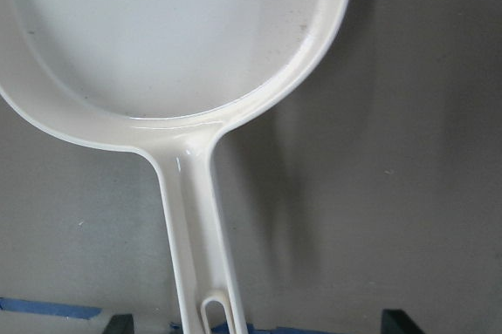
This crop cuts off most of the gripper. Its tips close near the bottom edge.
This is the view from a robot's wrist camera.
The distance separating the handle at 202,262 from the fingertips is 59mm.
